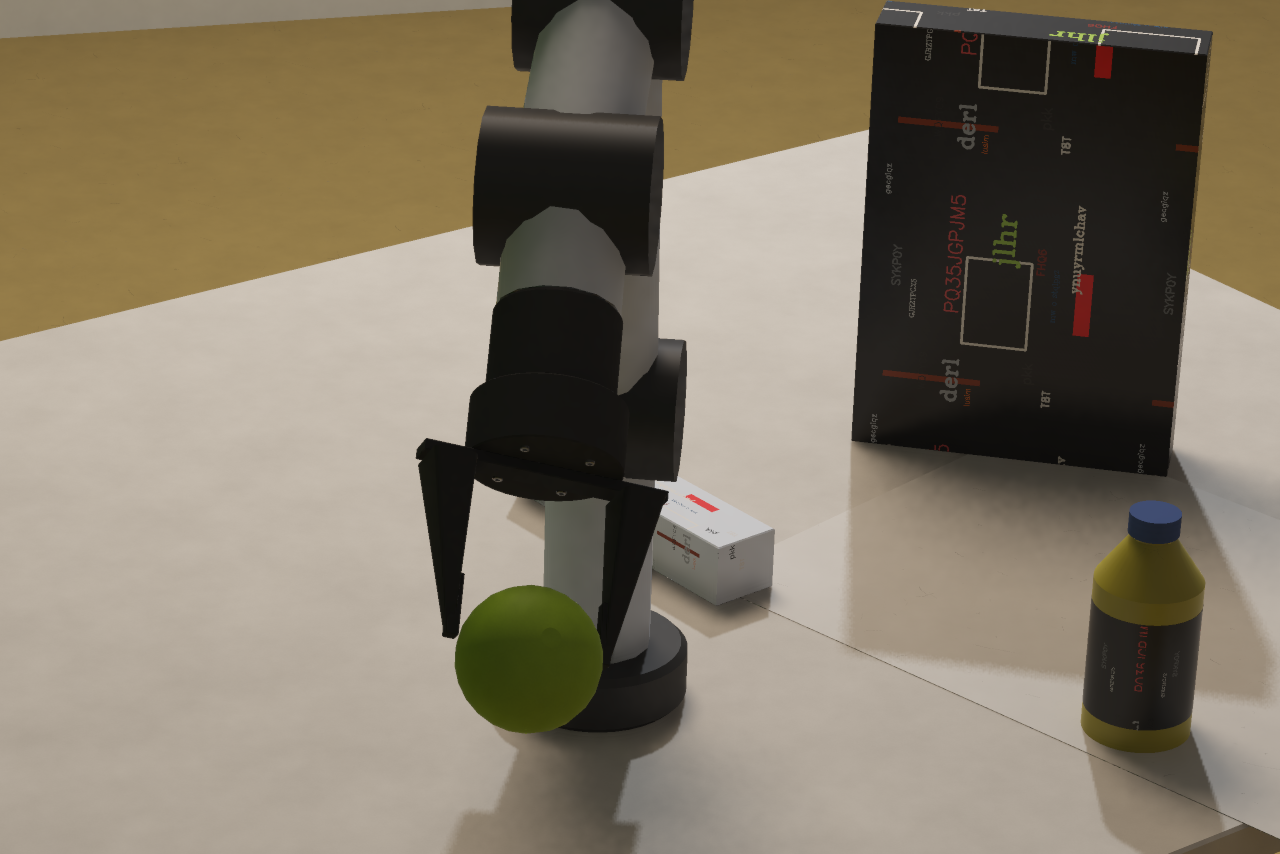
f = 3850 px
closest to lens, the box near column 1028, row 235 or pixel column 495, row 361: Pixel column 495, row 361.
line length the box near column 1028, row 235 to the bottle near column 1143, row 637: 0.41 metres.
the bottle near column 1143, row 637 depth (from camera): 2.20 metres.
pixel column 1121, row 598 range from camera: 2.20 metres.
closer one (pixel column 504, row 674, pixel column 1084, row 123): Pixel column 504, row 674.
pixel column 995, row 373 range from camera: 2.57 metres.
camera range to pixel column 1142, row 586: 2.19 metres.
